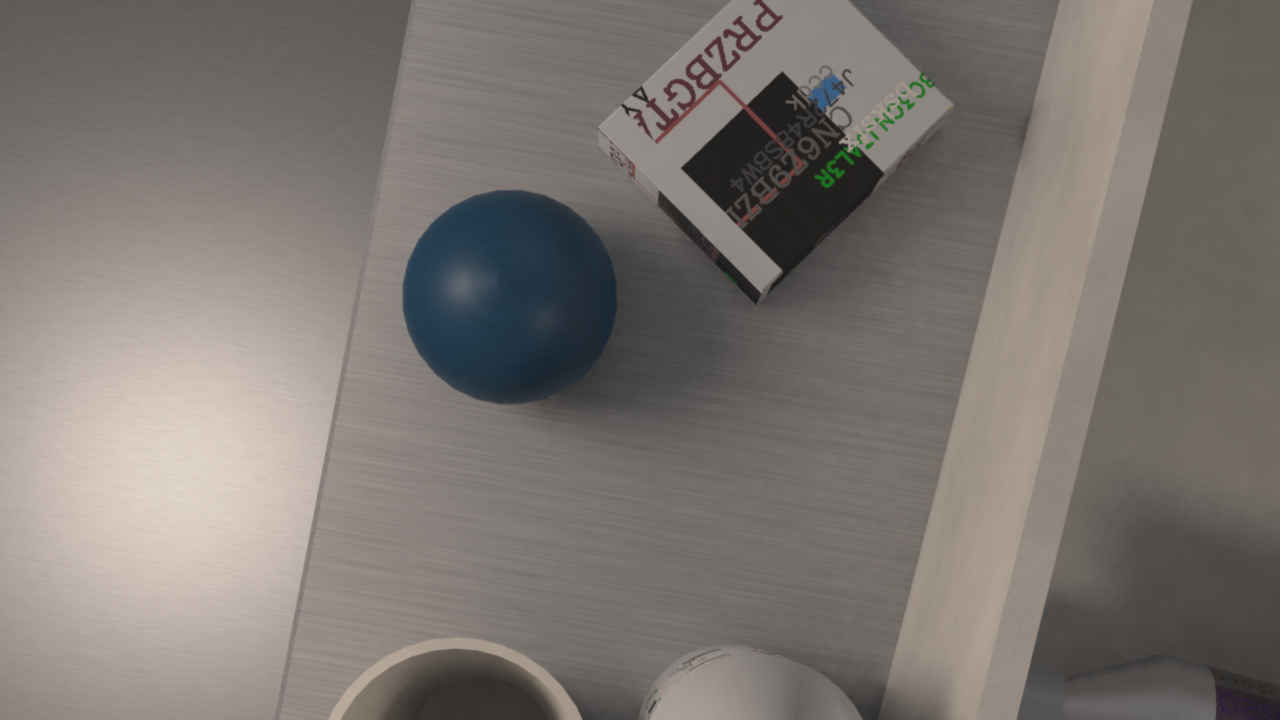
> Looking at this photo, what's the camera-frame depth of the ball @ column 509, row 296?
60.8 cm
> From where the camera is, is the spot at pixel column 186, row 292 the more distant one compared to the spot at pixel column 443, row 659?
yes
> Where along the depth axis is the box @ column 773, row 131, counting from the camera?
65.4 cm
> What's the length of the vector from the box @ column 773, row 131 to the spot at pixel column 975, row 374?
10.0 cm
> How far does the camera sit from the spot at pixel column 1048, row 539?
49.8 cm
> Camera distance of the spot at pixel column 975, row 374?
65.0 cm
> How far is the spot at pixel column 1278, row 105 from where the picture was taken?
68.2 cm
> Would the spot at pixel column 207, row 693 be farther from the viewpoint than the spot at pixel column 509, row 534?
yes
